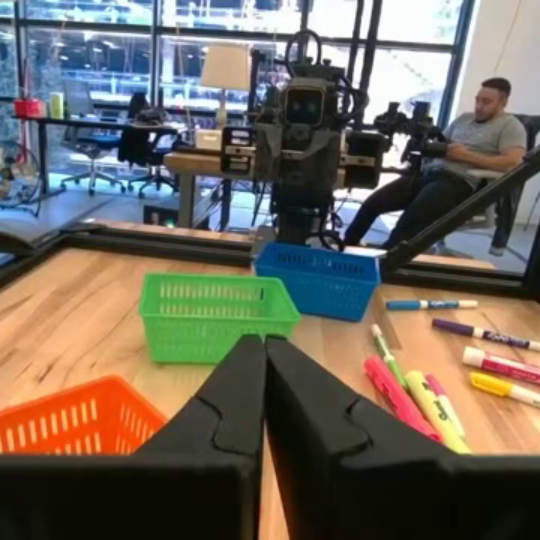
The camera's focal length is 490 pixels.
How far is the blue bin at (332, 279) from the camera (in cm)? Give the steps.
Actual size ≈ 13.8 cm
Edge pixels: (257, 272), (372, 291)
Apparent size = √((372 - 257)² + (291 - 272)²) = 117 px
Depth = focal length · actual size / apparent size = 490 · 13.8 / 117 = 57.8 cm
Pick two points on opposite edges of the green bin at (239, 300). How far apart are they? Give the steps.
Actual size ≈ 14.4 cm
Edge pixels: (142, 317), (295, 322)
Apparent size = √((295 - 142)² + (322 - 317)²) = 153 px
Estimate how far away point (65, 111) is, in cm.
420.5
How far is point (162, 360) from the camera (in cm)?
46.7
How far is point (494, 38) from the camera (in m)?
3.751
